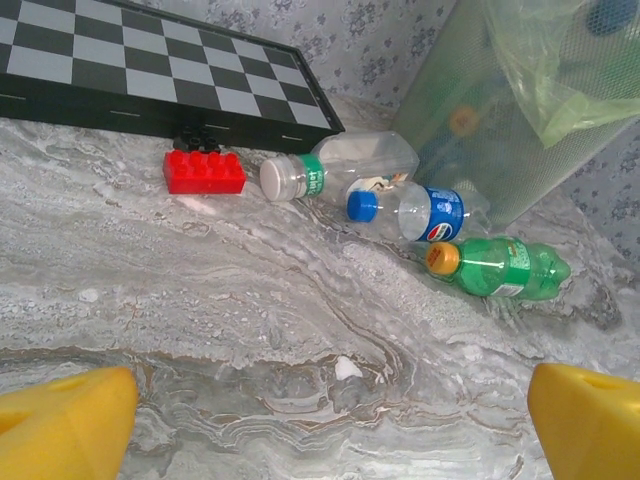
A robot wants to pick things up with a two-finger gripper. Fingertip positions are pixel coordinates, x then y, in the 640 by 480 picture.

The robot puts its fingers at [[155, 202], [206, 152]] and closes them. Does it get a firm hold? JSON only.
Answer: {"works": false, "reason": "blocked"}

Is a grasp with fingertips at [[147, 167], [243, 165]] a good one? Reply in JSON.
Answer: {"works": true}

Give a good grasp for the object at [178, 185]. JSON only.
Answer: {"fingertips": [[155, 176], [248, 189]]}

